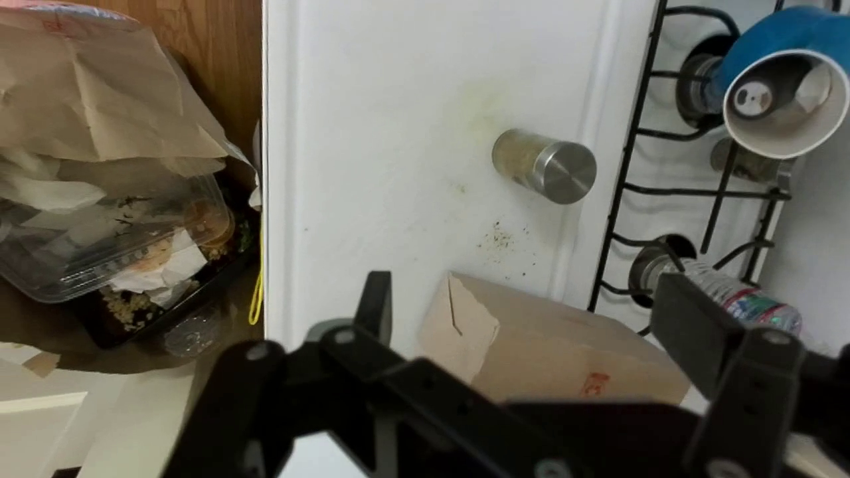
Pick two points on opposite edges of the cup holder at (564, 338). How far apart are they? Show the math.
True span ≈ 23.6 cm
Opposite edges: (423, 319), (682, 399)
Span in pixels = √((682 − 423)² + (399 − 319)²) = 271 px
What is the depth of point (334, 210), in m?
0.398
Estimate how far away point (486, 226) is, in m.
0.442
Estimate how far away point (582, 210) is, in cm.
51.3
